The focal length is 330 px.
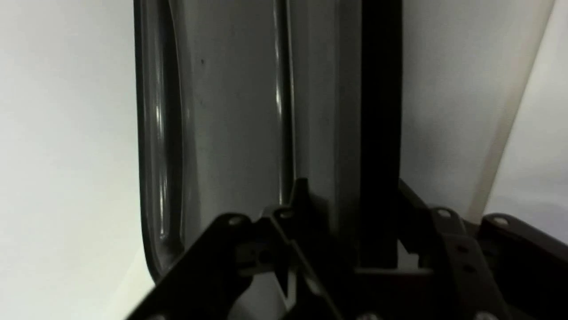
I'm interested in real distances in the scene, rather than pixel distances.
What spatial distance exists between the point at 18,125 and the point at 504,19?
0.654m

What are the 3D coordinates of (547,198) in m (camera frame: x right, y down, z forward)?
(0.153, 0.022, 0.191)

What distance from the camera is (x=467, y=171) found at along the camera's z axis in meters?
0.235

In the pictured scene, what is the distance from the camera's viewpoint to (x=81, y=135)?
0.556m

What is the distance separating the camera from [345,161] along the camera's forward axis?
0.444 feet

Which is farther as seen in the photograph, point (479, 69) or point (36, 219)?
point (36, 219)

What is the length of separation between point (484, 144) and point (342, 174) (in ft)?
0.510

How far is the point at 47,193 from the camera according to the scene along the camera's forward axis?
0.545 m

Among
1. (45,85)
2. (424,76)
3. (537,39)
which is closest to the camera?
(537,39)

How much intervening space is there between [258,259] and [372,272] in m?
0.042

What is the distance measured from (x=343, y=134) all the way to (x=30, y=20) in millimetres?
599

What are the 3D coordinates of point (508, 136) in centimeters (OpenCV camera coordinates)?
(15.1, -1.7, 22.3)

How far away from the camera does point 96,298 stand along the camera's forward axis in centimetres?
59.2

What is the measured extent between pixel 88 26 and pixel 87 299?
1.559ft

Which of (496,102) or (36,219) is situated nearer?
(496,102)

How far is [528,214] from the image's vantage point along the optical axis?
0.196m

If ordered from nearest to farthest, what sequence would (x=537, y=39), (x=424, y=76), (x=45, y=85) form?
(x=537, y=39) → (x=424, y=76) → (x=45, y=85)

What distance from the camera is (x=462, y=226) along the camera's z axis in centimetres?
11.8

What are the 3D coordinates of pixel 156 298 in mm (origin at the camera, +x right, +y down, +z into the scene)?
(-33, 35, 83)

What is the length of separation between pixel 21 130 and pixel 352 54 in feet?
1.947

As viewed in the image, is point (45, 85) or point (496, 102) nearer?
point (496, 102)

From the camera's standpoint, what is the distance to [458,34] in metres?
0.283

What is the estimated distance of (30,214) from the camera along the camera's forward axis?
54.0 cm
